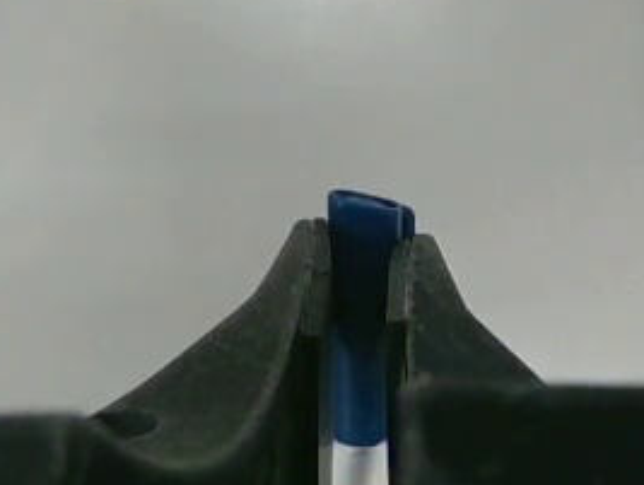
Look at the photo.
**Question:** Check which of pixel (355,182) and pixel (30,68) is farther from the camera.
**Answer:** Pixel (30,68).

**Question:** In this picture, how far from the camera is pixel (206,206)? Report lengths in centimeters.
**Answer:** Approximately 32.7 cm.

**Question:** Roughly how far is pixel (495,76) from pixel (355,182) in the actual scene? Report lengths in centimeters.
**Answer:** Approximately 5.6 cm.

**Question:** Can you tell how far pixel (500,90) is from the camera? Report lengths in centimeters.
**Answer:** Approximately 27.6 cm.

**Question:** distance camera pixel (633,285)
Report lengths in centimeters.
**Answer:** Approximately 26.0 cm.

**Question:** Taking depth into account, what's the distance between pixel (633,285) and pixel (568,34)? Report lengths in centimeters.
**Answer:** Approximately 7.4 cm.

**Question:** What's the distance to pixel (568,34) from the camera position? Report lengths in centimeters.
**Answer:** Approximately 26.6 cm.

